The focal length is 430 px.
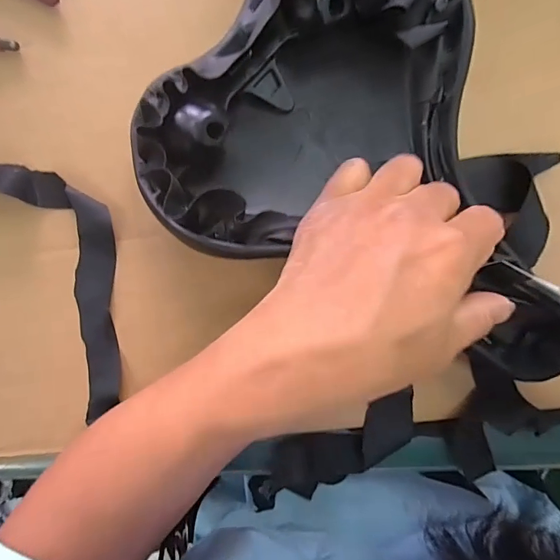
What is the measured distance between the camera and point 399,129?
0.713 ft

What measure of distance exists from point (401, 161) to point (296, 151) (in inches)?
2.05

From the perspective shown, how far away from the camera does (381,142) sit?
0.219m

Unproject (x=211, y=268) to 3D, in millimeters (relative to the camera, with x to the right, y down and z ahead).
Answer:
(-50, -9, 300)

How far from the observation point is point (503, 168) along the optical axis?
0.253 meters

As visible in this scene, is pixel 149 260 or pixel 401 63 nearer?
pixel 401 63

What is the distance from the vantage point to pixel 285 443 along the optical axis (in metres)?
0.269

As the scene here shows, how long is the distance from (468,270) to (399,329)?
1.45 inches

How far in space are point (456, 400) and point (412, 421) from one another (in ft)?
0.093

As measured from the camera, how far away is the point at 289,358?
6.04 inches

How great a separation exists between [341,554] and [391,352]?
172mm

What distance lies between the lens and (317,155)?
0.221 meters

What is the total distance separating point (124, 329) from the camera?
0.260m

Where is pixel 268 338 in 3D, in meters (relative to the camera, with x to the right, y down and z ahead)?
(-0.005, 0.022, 0.161)

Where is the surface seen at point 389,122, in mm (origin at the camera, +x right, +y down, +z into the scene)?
(53, -79, 218)

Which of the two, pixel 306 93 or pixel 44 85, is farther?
pixel 44 85

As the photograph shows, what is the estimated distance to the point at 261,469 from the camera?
27.2 centimetres

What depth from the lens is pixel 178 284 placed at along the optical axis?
28.6cm

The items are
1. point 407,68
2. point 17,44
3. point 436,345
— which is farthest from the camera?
point 17,44

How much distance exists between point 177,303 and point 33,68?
6.97 inches

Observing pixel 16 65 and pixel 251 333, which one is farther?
pixel 16 65

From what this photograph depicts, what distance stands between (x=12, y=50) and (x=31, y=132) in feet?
0.172

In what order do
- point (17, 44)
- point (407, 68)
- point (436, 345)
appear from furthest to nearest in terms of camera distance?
point (17, 44) → point (407, 68) → point (436, 345)
